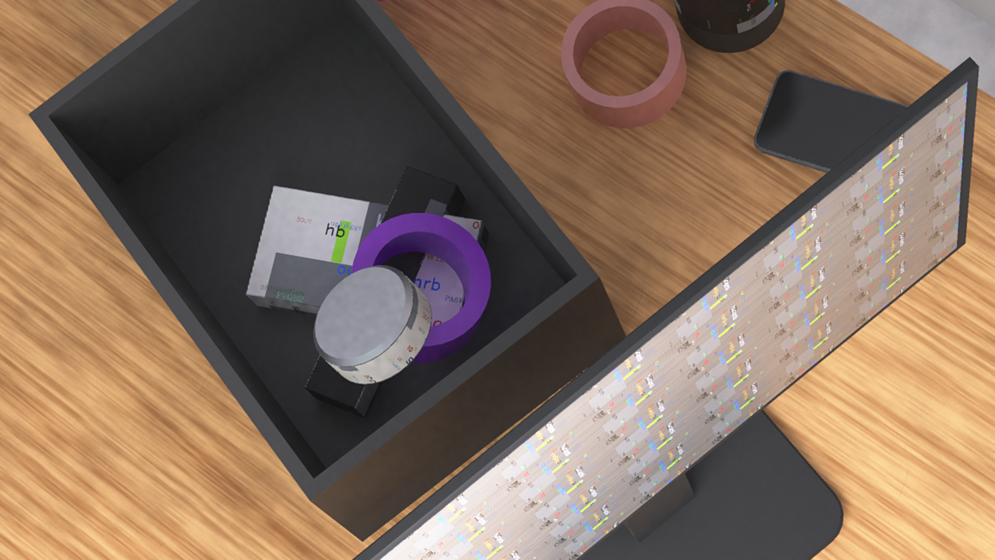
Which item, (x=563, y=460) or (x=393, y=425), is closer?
(x=563, y=460)

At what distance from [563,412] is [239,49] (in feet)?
2.178

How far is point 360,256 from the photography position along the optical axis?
5.859 ft

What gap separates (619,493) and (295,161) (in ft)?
1.614

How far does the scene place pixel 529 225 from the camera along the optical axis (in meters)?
1.778

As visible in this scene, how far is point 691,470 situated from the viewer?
1801 mm

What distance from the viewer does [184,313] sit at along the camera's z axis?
173.2 centimetres

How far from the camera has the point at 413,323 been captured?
1.704 m

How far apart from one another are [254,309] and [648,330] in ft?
2.081

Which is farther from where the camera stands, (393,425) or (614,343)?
(614,343)

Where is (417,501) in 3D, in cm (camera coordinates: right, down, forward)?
(-6.2, 17.2, 184.0)

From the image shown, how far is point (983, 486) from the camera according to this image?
1.771 m

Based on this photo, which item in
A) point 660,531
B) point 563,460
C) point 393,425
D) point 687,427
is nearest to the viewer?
point 563,460

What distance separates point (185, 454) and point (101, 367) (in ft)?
0.342

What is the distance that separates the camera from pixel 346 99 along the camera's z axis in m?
1.940

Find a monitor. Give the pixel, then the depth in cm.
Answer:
(717,379), 151.3 cm

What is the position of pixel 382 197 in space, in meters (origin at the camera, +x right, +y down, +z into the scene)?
(-0.093, -0.066, 1.911)

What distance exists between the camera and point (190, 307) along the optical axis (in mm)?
1748
